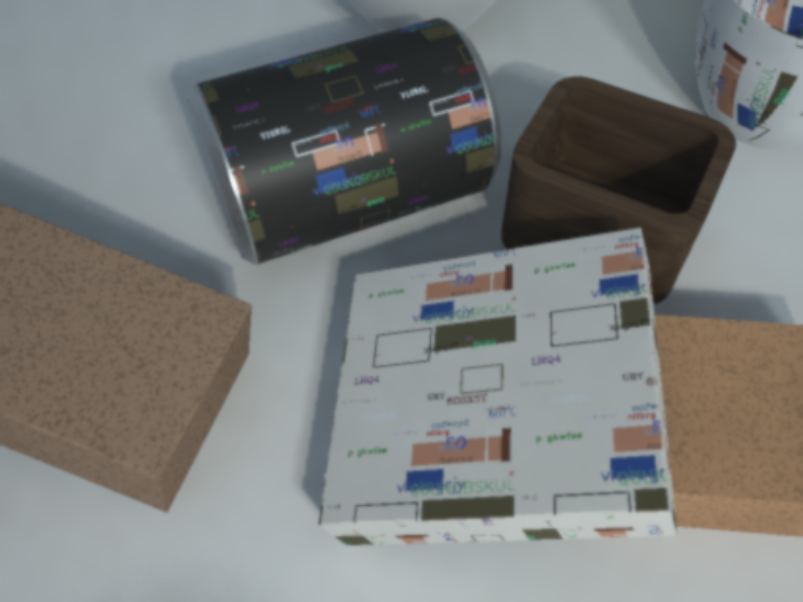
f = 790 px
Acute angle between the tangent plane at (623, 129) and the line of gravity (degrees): 0°
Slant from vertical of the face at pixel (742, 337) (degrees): 90°
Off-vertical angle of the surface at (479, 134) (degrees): 27°
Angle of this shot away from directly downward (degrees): 34°
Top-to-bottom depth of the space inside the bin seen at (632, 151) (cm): 4cm
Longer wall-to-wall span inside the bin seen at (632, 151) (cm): 6cm
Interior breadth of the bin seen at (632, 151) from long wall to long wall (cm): 5cm
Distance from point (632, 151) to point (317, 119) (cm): 14cm
